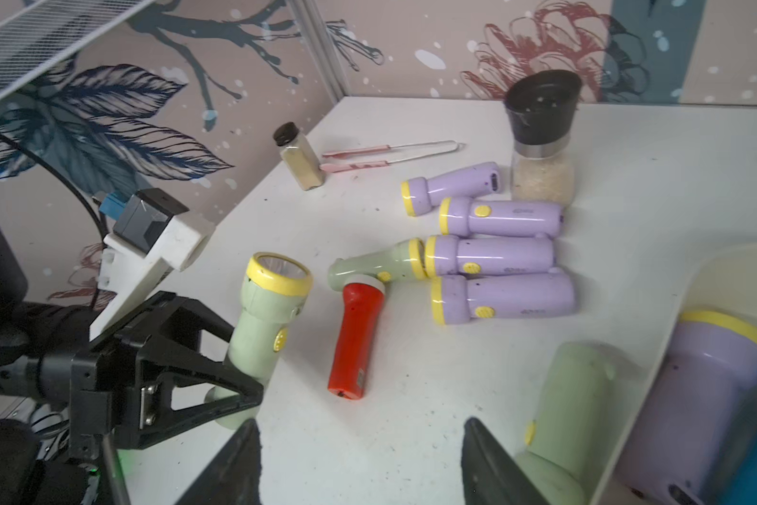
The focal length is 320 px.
Operator: Toward which side of the frame must the lilac flashlight at pixel <473, 181> be moved to get to the pale green flashlight at pixel <279, 279>? Say left or right.
Robot: left
Operator: Judging by depth from the camera, is the pale green flashlight at pixel <279, 279> closer or farther than the lilac flashlight at pixel <473, 181>?
Robot: closer
Operator: Judging by the image, which way, down or up, should the pale green flashlight at pixel <279, 279> go to reach the lilac flashlight at pixel <473, 181>?
Robot: up
